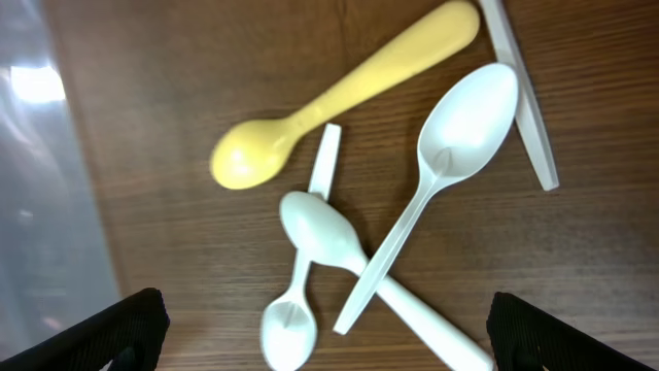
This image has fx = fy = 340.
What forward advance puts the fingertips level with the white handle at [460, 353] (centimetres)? 6.4
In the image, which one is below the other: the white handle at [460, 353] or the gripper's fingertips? The white handle at [460, 353].
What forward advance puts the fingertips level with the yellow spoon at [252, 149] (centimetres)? 9.8
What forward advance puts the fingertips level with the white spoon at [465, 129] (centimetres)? 8.9
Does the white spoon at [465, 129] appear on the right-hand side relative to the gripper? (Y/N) Y.
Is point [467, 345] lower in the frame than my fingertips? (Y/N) Y.
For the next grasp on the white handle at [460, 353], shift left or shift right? right
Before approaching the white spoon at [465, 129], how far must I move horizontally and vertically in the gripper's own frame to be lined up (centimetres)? 6.8 to the right, then 2.8 up
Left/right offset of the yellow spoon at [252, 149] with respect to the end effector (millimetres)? 40 to the left
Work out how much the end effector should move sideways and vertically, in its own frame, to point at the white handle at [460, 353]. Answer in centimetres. 7.8 to the right, then 9.9 down
